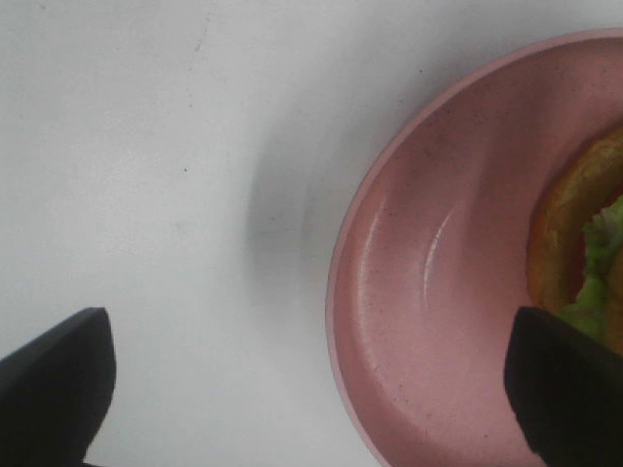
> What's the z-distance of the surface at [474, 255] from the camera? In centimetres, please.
About 21.6 cm.
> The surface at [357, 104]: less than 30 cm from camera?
Yes.
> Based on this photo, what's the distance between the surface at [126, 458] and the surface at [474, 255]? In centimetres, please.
About 17.3 cm.
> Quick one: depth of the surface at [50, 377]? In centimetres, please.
About 9.2 cm.
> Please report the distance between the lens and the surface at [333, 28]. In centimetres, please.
About 19.6 cm.
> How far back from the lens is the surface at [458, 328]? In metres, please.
About 0.222 m.
